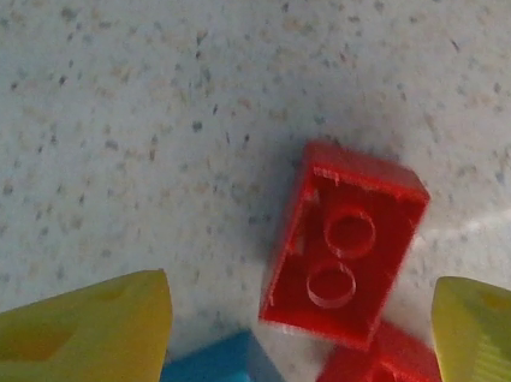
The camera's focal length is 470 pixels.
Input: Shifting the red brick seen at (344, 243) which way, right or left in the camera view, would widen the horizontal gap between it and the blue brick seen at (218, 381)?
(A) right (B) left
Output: (A) right
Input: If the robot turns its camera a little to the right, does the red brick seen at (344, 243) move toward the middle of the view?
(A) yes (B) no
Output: (A) yes
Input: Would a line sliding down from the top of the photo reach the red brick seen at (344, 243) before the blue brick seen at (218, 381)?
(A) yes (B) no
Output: (A) yes
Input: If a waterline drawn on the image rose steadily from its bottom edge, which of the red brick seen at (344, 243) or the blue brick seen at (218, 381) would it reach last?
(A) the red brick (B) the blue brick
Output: (A) the red brick
